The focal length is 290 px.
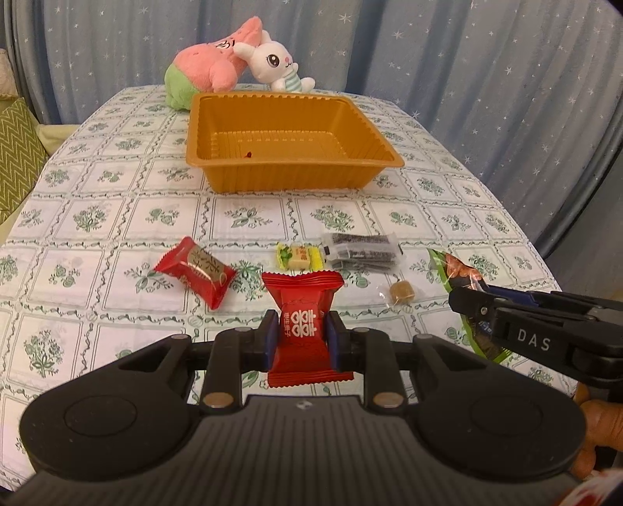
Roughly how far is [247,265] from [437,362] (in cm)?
23.0

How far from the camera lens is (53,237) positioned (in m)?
0.250

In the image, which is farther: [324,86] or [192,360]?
[324,86]

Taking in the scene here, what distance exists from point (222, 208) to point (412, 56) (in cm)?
77.4

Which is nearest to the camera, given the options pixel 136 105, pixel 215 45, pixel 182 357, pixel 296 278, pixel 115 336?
pixel 182 357

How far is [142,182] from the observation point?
0.343 m

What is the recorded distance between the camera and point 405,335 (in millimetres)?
255

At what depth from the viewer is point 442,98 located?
31.47 inches

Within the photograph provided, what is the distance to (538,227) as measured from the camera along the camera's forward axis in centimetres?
100.3

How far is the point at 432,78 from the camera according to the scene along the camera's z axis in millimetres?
769

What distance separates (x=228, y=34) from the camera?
2.298 ft

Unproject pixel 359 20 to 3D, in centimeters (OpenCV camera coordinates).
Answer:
(14.9, -60.5, 59.3)

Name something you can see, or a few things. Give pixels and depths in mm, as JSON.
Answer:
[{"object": "white rabbit plush", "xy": [277, 66], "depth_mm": 500}, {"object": "red-and-gold packet", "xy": [195, 271], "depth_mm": 230}, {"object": "small yellow candy", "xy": [298, 256], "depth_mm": 287}, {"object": "red candy packet", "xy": [305, 331], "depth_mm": 131}, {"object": "pink plush", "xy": [206, 76], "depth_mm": 441}, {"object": "orange tray", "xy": [288, 146], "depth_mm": 449}]

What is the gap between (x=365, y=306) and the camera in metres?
0.273

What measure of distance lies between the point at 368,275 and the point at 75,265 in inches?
12.38

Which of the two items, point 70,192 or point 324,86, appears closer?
point 70,192

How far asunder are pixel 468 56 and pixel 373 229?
0.793 m

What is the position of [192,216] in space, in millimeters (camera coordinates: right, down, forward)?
(-127, -34, 316)
